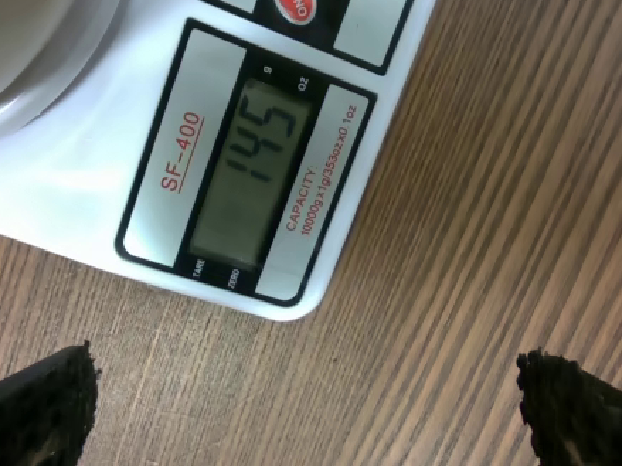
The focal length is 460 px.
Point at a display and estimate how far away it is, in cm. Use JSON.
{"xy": [248, 187], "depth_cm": 13.1}
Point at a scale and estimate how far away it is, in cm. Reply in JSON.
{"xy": [182, 177], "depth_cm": 12.7}
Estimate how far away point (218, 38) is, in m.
0.122
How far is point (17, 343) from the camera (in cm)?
15.3
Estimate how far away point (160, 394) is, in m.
0.158
